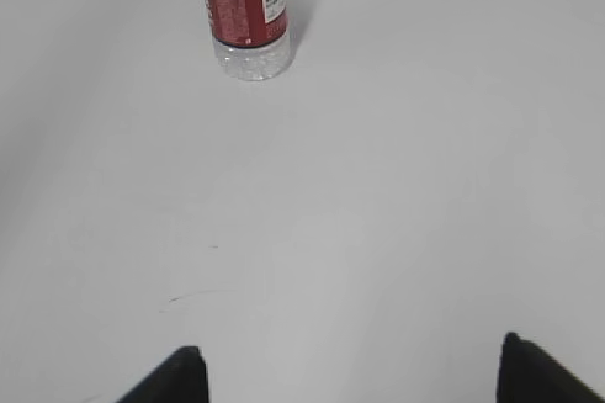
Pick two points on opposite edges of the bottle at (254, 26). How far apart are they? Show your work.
Physical size ≈ 6.0 cm
Edge pixels: (213, 31), (287, 23)
Size in pixels = √((287 - 213)² + (31 - 23)²) = 74 px
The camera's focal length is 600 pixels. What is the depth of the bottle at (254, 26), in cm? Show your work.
Depth = focal length × physical size / size in pixels = 600 × 6.0 / 74 = 48.6 cm
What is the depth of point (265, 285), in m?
0.394
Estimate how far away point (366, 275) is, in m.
0.400
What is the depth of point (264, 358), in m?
0.364
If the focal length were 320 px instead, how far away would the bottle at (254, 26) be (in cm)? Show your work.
Depth = focal length × physical size / size in pixels = 320 × 6.0 / 74 = 25.9 cm
